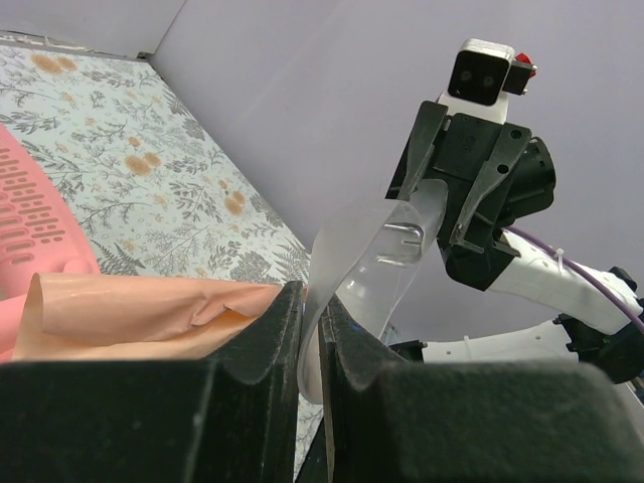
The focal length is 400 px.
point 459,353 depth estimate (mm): 547
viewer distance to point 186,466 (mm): 34
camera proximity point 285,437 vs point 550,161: point 285,437
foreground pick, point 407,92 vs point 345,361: point 345,361
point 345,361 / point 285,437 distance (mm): 31
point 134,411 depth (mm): 31
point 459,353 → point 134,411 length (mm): 576
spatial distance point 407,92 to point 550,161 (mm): 412
